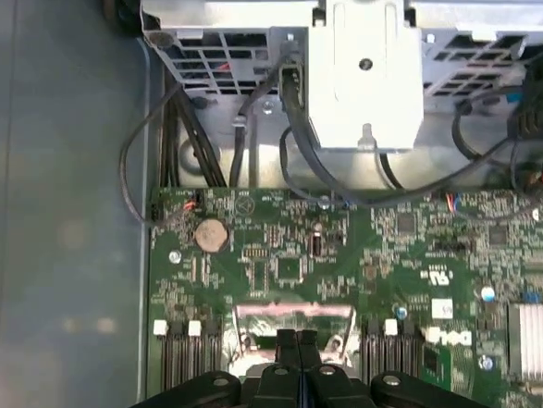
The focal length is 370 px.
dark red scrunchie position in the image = can't see any dark red scrunchie
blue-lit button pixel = not in this picture
green board (x, y) = (285, 244)
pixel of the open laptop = not in the image
